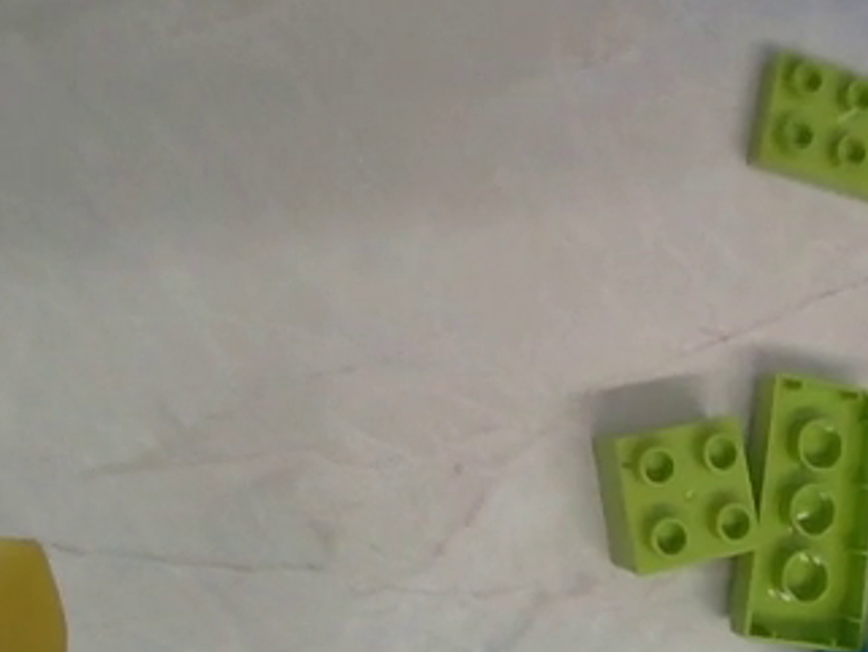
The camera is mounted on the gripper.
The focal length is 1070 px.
If this photo were flipped left to right, would the lime square brick at column 674, row 493 appear to the right or left of the lime oblong brick at column 809, row 509?
Answer: right
To stop the lime square brick at column 674, row 493 from being pushed sideways into the lime oblong brick at column 809, row 509, which side of the lime square brick at column 674, row 493 should a stopper go on, right or left, as the camera sees it?
Answer: right
